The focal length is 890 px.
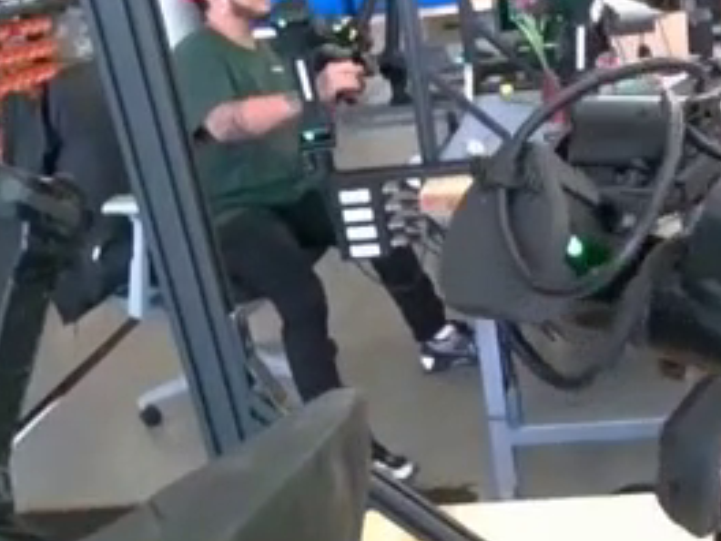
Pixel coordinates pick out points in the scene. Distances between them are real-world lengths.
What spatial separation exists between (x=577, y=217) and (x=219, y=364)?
1.105ft

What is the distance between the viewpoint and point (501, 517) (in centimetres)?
81.4

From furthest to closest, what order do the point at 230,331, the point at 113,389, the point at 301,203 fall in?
the point at 113,389 → the point at 301,203 → the point at 230,331

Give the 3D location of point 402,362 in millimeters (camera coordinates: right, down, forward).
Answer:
(145, 294, 2888)

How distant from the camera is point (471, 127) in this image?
6.988 feet

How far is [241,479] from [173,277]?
0.544 metres

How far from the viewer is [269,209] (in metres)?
2.134

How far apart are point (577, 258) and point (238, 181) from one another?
5.835 ft

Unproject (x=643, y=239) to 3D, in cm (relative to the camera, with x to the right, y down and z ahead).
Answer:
(11.9, -1.4, 36.2)

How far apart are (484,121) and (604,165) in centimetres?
172.0

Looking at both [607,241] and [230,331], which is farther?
[230,331]

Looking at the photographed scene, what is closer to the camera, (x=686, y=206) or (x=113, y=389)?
(x=686, y=206)

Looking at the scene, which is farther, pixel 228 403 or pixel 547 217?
pixel 228 403

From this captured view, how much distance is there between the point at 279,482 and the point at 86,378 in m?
3.517

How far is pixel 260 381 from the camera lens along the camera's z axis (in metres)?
0.645

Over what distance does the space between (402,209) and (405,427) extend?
0.765 meters

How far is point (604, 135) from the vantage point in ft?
1.342

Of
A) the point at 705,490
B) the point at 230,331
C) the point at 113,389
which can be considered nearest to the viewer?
the point at 705,490

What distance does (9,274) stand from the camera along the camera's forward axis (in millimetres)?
698

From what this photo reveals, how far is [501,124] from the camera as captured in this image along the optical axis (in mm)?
2078

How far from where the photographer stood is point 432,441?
2401 millimetres

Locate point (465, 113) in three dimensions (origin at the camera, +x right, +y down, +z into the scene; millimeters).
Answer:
(260, -382, 2151)

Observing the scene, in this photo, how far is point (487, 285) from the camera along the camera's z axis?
0.379 metres
